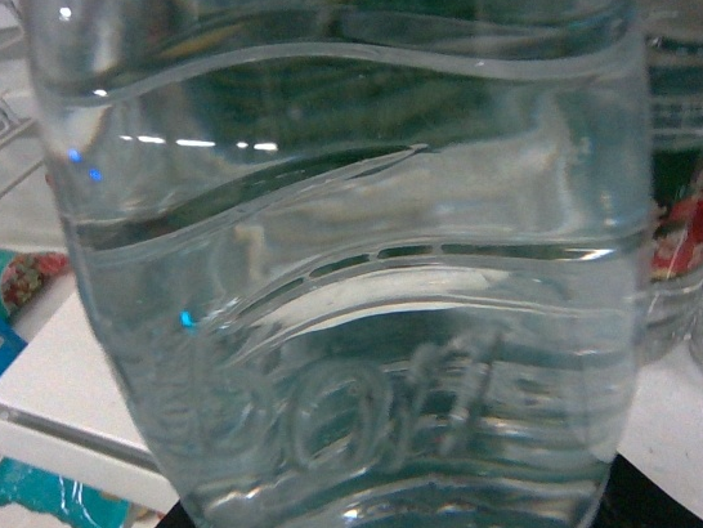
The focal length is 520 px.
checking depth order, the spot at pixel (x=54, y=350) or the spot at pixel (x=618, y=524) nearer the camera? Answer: the spot at pixel (x=618, y=524)
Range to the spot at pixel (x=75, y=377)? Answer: 11.6 inches
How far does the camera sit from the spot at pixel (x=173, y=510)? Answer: 2.6 inches
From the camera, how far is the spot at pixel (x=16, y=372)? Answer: 12.2 inches
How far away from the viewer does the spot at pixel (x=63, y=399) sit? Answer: 11.3 inches
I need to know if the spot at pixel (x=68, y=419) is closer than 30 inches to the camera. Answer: yes
